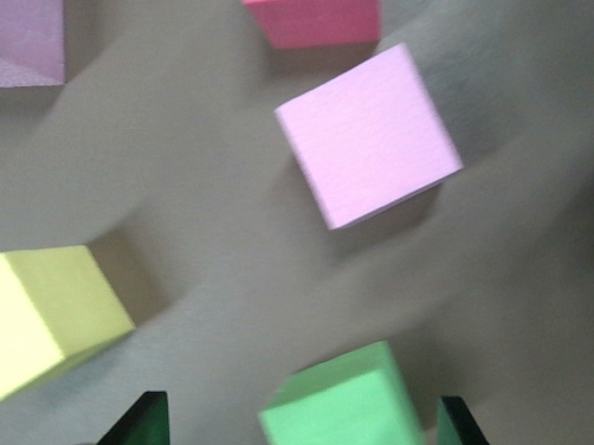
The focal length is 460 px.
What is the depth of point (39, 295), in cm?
22.4
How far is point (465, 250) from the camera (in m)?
0.254
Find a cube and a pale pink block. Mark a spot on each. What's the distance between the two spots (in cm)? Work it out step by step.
Cube: at (341, 424), depth ≈ 20.7 cm
Pale pink block: at (372, 144), depth ≈ 19.6 cm
Difference in the image plane ≈ 12.4 cm
Depth difference = 20.7 - 19.6 = 1.1 cm
Straight-line distance = √(difference in the image plane² + depth difference²) = √(12.4² + 1.1²) = 12.4 cm
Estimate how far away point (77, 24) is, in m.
0.272
